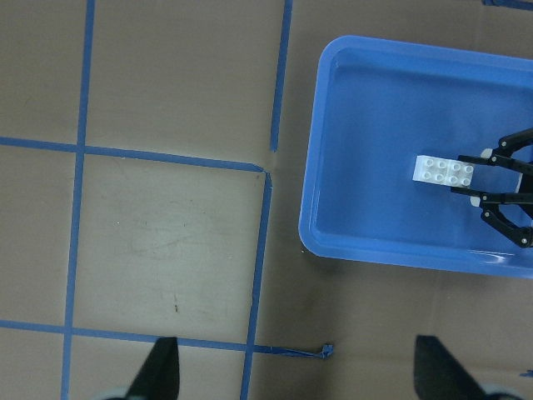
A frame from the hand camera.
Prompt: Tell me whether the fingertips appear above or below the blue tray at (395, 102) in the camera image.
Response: The fingertips appear below the blue tray at (395, 102) in the camera image.

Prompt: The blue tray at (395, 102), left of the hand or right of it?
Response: Right, I think.

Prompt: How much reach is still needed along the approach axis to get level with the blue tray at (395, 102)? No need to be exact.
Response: That'd be 35 centimeters.

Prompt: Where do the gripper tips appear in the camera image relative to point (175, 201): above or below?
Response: The gripper tips appear below point (175, 201) in the camera image.

